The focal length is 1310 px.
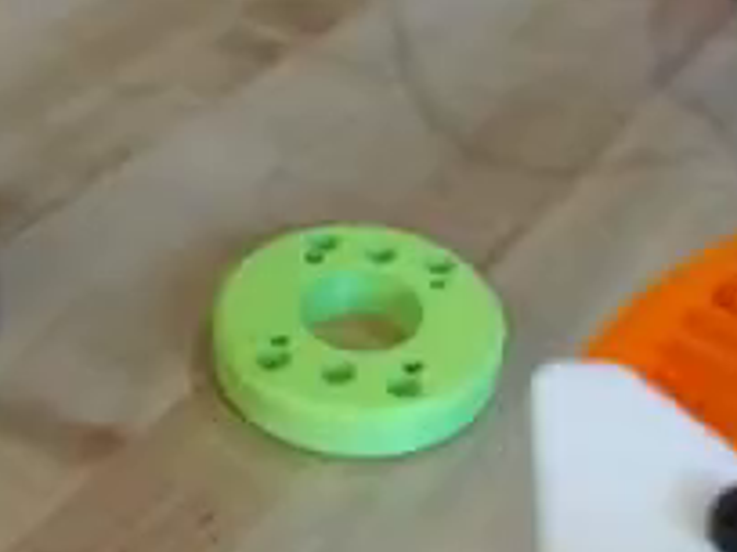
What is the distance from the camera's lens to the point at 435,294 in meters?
0.41

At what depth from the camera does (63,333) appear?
1.361 ft

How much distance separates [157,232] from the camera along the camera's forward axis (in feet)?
1.50

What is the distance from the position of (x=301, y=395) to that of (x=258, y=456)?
23 mm

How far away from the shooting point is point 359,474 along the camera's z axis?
37.7 cm

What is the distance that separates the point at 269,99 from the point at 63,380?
6.81 inches

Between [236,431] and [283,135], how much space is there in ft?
0.53

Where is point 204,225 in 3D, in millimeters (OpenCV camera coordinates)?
(-57, -18, 463)

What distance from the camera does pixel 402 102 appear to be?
1.755ft

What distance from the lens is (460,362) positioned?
0.39 meters

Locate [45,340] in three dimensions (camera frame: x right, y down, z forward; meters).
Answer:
(-0.098, 0.019, 0.411)

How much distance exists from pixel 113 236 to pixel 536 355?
0.15 m

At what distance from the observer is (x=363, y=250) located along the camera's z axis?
1.389ft

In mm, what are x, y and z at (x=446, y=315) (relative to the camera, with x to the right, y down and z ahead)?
(24, 12, 401)

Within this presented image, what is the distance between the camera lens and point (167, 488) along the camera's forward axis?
36.9cm

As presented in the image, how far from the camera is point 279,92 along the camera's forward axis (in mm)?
535
